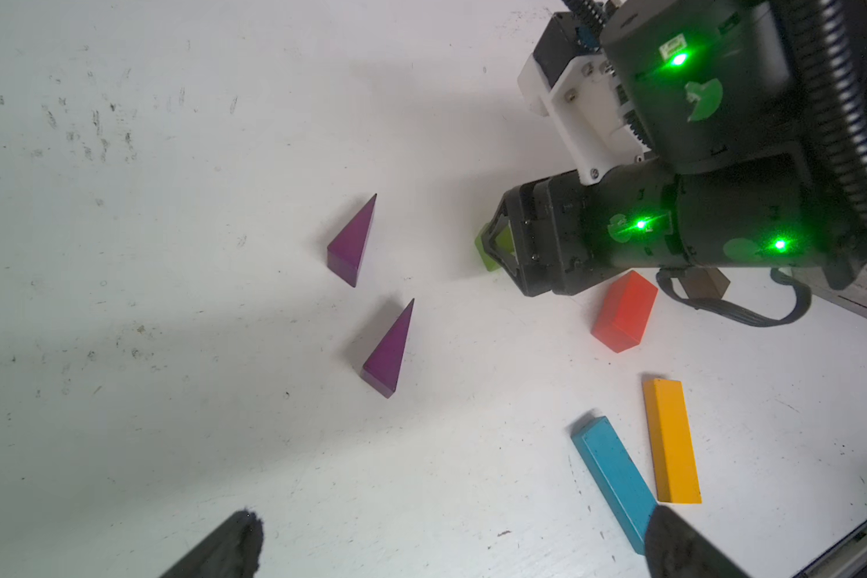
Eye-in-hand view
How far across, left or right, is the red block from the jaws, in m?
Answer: right 0.148 metres
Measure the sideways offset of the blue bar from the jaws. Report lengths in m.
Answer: right 0.129 metres
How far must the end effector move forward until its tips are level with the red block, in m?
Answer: approx. 0.233 metres
